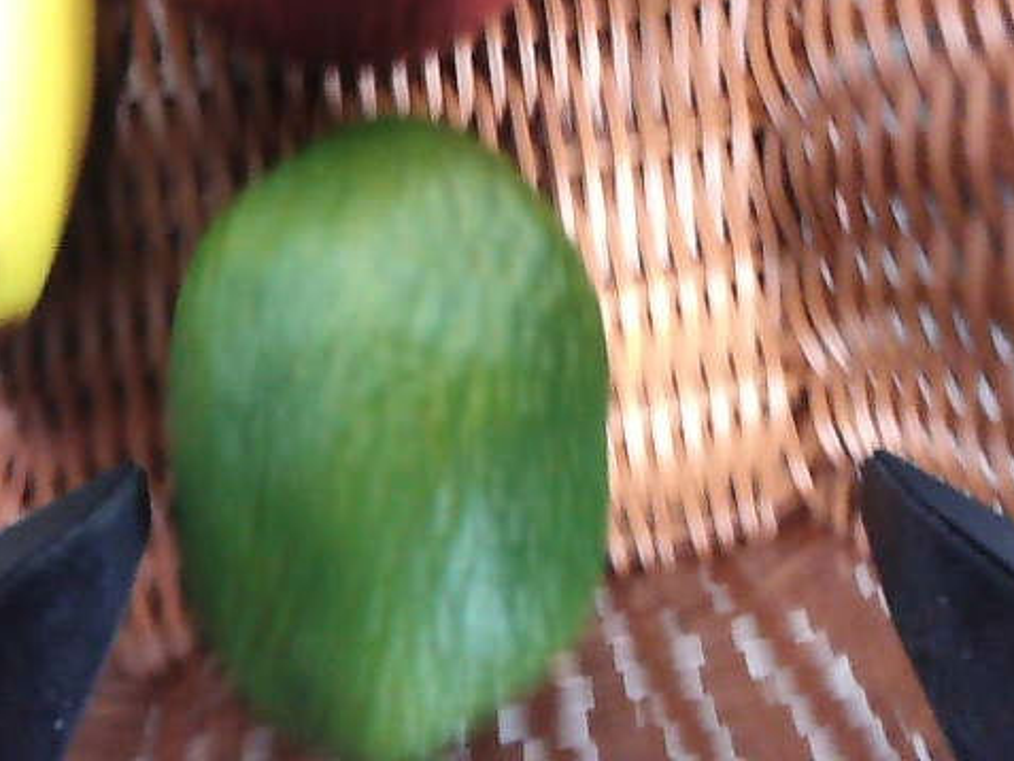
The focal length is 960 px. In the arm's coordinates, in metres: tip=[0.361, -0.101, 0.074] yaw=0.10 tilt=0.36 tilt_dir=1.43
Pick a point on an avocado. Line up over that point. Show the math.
Avocado: pixel (387, 432)
Going straight down, the gripper lands at: (516, 483)
Offset right in the picture ≈ -0.016 m
Offset up in the picture ≈ 0.009 m
Picture right, in the arm's axes = (cos(yaw), sin(yaw)) = (cos(0.10), sin(0.10)) = (0.995, 0.100)
Picture up, in the arm's axes = (-sin(yaw), cos(yaw)) = (-0.100, 0.995)
Move = offset right * picture right + offset up * picture up = -0.016 * (0.995, 0.100) + 0.009 * (-0.100, 0.995) = (-0.017, 0.007) m
Target = tip + move = (0.361, -0.101) + (-0.017, 0.007) = (0.344, -0.094) m
Distance to move = sqrt((-0.017)^2 + 0.007^2) = 0.018 m
Lined up already (within 0.02 m)? 0.018 < 0.02, so yes
